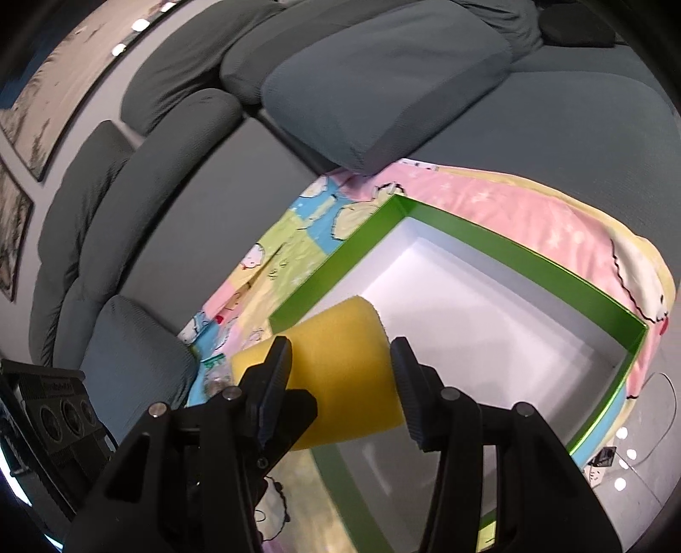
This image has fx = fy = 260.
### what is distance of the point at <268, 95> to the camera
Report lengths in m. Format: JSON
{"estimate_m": 0.448}

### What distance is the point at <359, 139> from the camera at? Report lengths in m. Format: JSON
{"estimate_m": 0.428}

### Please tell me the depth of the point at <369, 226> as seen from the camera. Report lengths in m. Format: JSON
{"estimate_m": 0.280}

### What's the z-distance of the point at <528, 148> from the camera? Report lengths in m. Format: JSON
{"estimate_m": 0.281}

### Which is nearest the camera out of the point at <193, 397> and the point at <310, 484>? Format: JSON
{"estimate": "point at <310, 484>"}

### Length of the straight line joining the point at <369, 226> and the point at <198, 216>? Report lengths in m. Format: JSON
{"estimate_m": 0.516}

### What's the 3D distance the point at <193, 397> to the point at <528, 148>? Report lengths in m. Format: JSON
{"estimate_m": 0.820}

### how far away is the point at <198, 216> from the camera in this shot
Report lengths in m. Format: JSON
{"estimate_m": 0.587}

